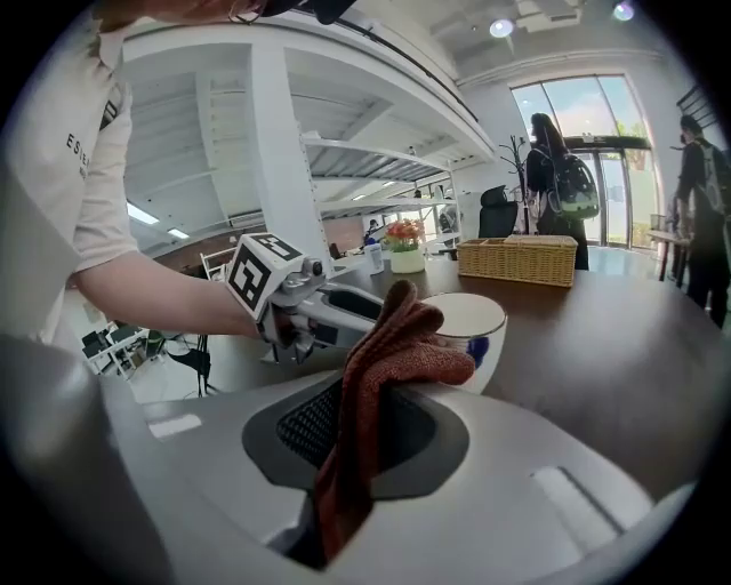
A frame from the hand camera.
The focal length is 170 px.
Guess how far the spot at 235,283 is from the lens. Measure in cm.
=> 16.2 cm
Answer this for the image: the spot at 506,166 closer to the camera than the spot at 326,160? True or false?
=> False
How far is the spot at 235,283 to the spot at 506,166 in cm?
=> 605.5 cm
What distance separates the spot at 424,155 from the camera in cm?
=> 343.8 cm
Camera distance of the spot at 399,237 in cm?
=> 54.5 cm
